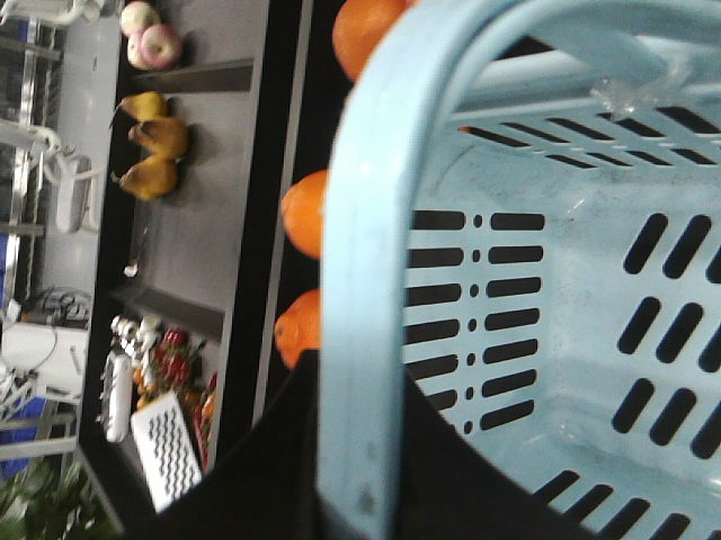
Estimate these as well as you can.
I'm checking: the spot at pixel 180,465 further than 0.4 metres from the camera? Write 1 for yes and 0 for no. 1
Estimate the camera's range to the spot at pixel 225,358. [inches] Approximately 27.8 inches.
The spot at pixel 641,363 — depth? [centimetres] Approximately 27.6 centimetres.
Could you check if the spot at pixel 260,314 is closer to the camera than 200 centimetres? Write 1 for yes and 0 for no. 1
